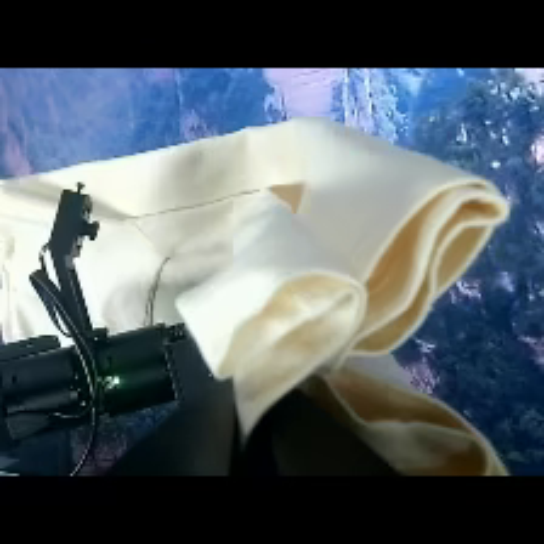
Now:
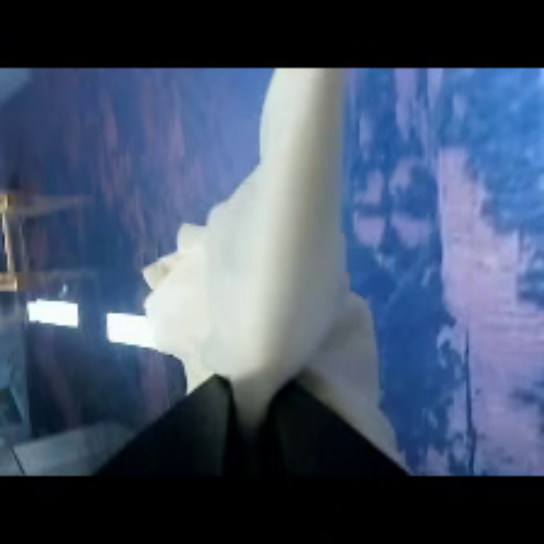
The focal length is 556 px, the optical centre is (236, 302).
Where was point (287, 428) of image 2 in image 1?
on the gripper
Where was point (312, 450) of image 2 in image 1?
on the gripper
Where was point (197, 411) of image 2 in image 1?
on the gripper
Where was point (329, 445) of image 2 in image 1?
on the gripper
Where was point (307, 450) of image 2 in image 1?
on the gripper
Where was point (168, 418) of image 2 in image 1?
on the gripper
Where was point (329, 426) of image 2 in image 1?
on the gripper
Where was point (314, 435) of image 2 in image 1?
on the gripper
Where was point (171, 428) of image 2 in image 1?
on the gripper
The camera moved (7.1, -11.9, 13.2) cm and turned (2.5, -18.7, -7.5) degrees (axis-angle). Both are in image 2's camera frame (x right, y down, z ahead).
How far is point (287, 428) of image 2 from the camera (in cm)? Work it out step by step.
Match in image 1: it moves with the camera, so can't triangulate
Depth by eye ≈ 12.0 cm
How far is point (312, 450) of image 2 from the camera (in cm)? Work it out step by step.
Match in image 1: it moves with the camera, so can't triangulate
Depth by eye ≈ 10.8 cm
